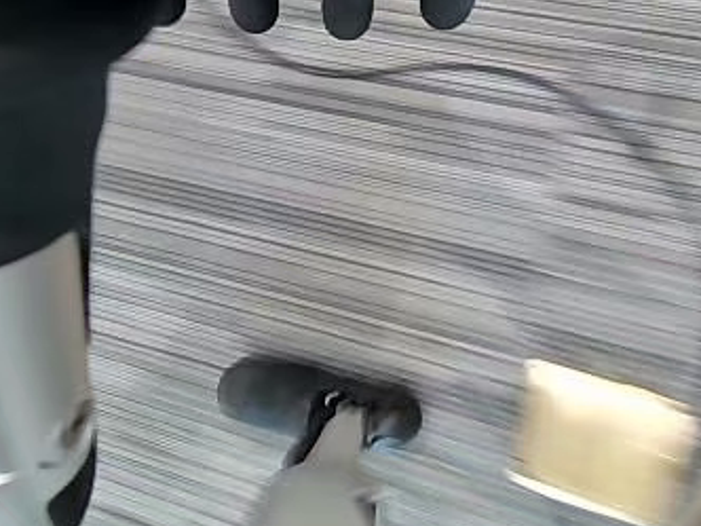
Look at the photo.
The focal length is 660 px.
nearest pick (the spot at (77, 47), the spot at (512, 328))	spot at (77, 47)
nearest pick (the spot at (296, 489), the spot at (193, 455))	spot at (296, 489)
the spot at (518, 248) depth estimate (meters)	0.612
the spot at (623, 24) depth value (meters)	0.582
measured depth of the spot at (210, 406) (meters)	0.667
